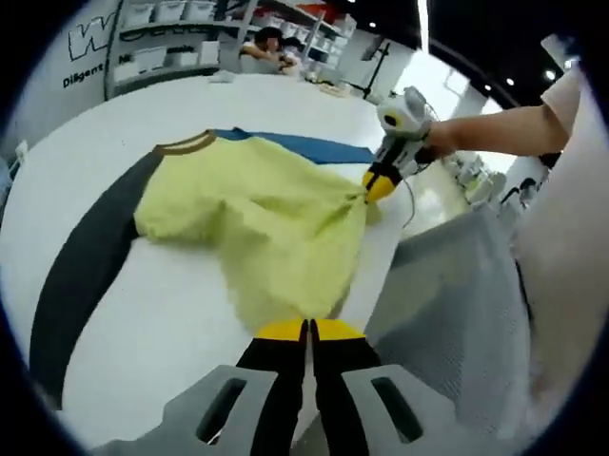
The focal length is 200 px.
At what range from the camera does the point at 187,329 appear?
0.145m

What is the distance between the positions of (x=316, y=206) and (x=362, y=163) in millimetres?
280

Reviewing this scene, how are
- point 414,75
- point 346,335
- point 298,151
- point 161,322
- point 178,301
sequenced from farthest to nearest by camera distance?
point 414,75, point 298,151, point 178,301, point 161,322, point 346,335

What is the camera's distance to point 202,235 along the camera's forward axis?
0.214 metres

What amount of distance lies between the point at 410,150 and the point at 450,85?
5.897 m

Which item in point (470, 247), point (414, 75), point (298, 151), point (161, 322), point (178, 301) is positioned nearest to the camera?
point (161, 322)

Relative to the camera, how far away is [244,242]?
0.695 ft

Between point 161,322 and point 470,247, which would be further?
point 470,247

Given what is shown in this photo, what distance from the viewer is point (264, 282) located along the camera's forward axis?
0.619ft

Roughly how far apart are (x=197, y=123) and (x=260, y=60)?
123.0 centimetres

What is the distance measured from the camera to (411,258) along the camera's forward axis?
29.2 cm

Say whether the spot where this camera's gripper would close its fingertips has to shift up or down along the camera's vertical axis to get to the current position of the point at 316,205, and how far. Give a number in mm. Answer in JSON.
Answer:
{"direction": "up", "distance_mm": 80}

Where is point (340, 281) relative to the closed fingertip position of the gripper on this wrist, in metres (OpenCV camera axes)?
(0.036, 0.008, 0.085)

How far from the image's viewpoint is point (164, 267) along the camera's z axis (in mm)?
173

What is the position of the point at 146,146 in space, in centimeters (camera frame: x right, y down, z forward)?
(-32.4, -16.1, 28.0)

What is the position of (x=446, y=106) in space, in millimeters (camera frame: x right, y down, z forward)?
(3697, -3235, 3749)

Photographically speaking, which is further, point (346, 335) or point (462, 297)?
point (462, 297)

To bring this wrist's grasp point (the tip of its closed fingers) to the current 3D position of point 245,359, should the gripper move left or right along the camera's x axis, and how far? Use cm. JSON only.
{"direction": "left", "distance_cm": 2.2}

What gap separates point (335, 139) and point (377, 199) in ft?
1.087

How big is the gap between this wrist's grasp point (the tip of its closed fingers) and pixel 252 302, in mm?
82

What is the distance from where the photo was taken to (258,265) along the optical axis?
0.198m

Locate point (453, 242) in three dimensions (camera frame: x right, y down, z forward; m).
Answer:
(0.211, 0.023, 0.241)

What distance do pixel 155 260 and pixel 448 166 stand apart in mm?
5962

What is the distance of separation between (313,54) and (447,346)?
474.4cm

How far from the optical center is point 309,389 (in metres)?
0.144

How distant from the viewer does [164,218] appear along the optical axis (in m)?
0.203

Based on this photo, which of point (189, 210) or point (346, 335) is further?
point (189, 210)
